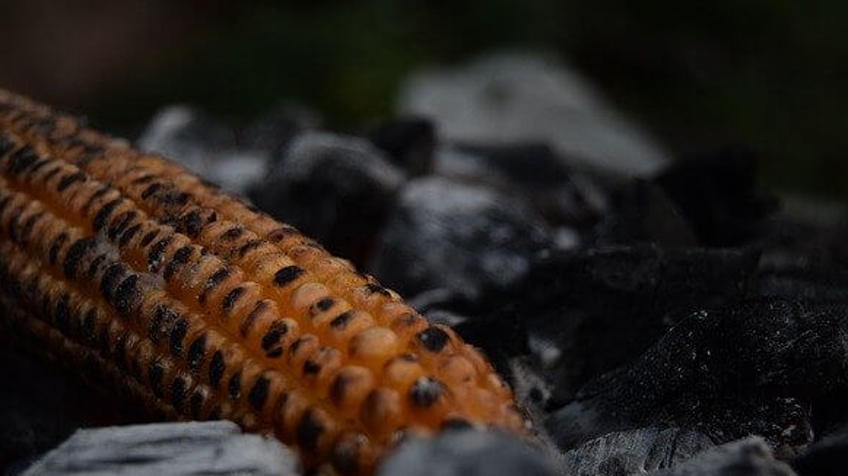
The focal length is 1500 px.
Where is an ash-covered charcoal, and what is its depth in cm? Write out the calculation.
Position in the image: (721, 378)
Endpoints: (549, 416), (847, 352)
Size in pixels = sqrt((847 - 549)**2 + (416 - 352)**2) = 305 px
Actual size ~ 6.6 cm
Depth = focal length * actual size / size in pixels = 1500 * 6.6 / 305 = 32.5 cm
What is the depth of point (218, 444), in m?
0.282
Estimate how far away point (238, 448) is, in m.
0.281
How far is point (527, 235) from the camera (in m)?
0.430
